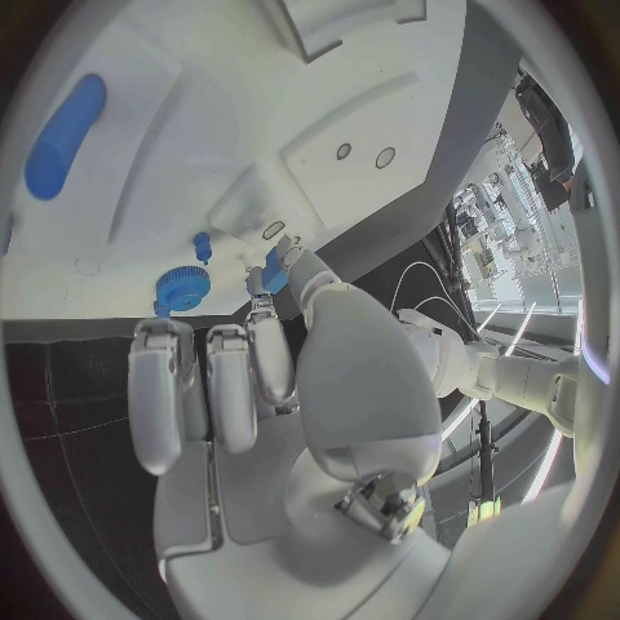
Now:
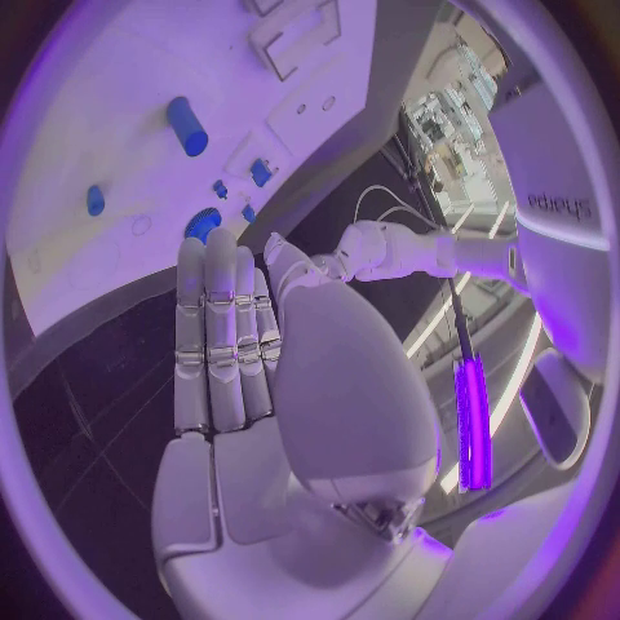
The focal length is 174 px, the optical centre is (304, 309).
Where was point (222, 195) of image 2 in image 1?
[202, 258]
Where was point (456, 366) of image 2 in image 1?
[472, 501]
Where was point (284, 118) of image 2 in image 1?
[314, 158]
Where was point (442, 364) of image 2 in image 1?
[451, 475]
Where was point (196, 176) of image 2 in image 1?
[160, 219]
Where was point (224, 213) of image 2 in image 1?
[215, 280]
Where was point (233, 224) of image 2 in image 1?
[233, 291]
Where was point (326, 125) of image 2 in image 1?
[374, 194]
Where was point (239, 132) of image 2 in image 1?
[231, 161]
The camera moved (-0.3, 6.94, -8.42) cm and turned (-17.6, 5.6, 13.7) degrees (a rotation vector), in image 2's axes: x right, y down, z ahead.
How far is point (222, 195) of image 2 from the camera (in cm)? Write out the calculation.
Same point in image 1: (202, 258)
Lens distortion: too large to triangulate
Depth ≈ 19.2 cm
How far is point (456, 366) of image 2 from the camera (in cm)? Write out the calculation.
Same point in image 1: (472, 501)
Lens distortion: too large to triangulate
Depth ≈ 50.6 cm
